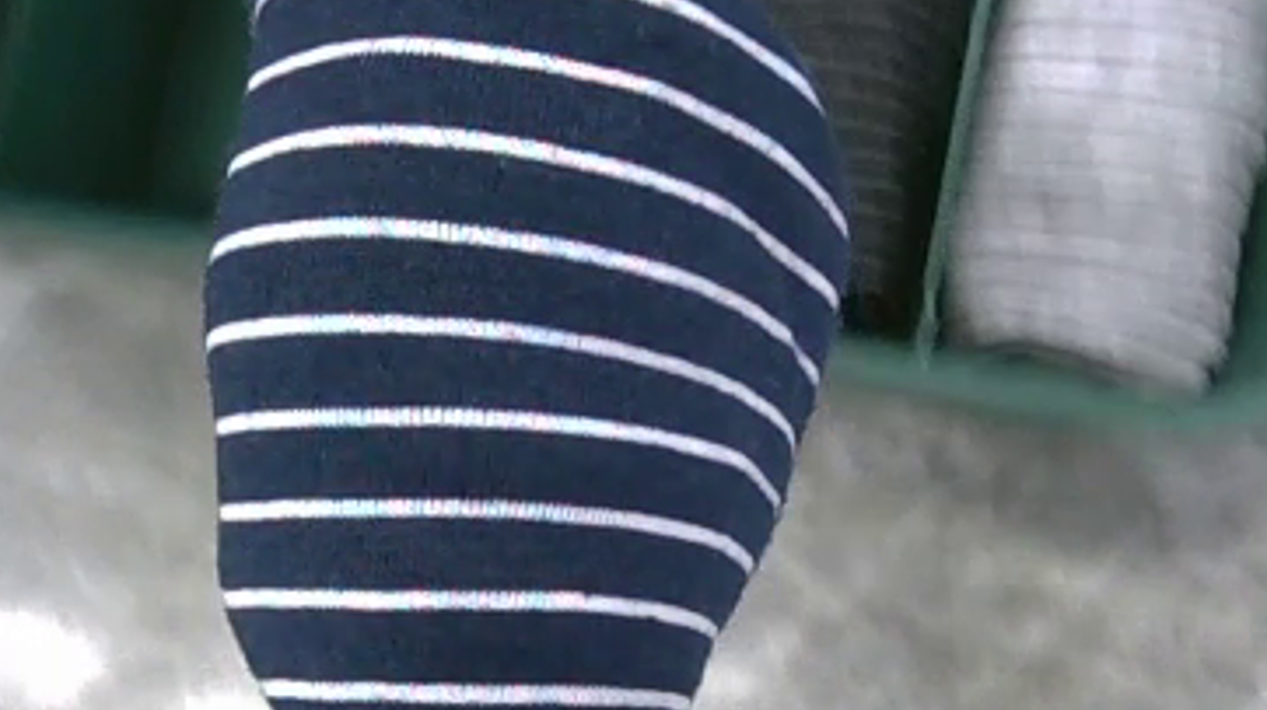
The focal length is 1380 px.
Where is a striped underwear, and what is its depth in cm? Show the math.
Position in the image: (533, 250)
Edges: (222, 557), (722, 625)
Apparent size = √((722 − 222)² + (625 − 557)²) = 505 px
Physical size ≈ 3.9 cm
Depth = focal length × physical size ÷ apparent size = 1380 × 3.9 ÷ 505 = 10.7 cm
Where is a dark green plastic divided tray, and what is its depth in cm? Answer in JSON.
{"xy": [43, 75], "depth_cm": 28.0}
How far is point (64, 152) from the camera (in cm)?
28.9
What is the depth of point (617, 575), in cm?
9.9
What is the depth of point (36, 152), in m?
0.281
